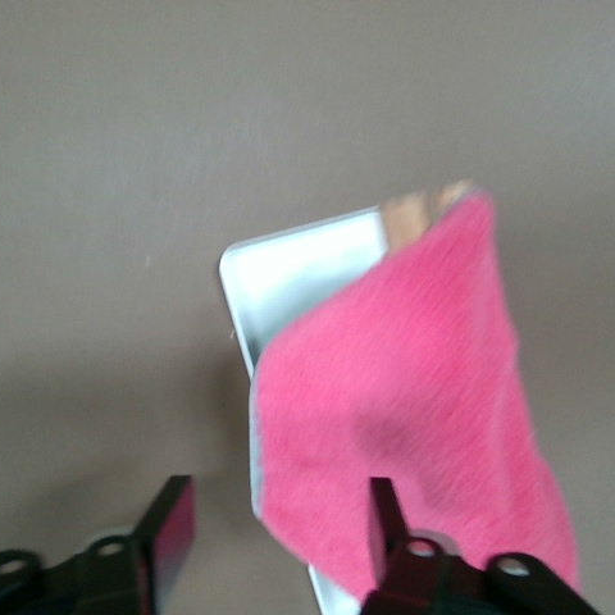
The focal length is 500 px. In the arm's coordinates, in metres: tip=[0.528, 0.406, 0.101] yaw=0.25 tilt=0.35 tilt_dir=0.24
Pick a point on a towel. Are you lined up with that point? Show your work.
Towel: at (392, 381)
Where the gripper would land: (266, 478)
Gap right in the image ≈ 0.049 m
Gap up in the image ≈ 0.033 m
Image right, in the arm's axes = (cos(yaw), sin(yaw)) = (cos(0.25), sin(0.25)) = (0.969, 0.247)
Image up, in the arm's axes = (-sin(yaw), cos(yaw)) = (-0.247, 0.969)
Move = gap right · image right + gap up · image up = 0.049 · (0.969, 0.247) + 0.033 · (-0.247, 0.969) = (0.039, 0.044) m
Goal = tip + move = (0.528, 0.406) + (0.039, 0.044) = (0.567, 0.450) m
Distance to move = √(0.039² + 0.044²) = 0.059 m
Lined up (within 0.02 m)? 0.059 ≥ 0.02, so no
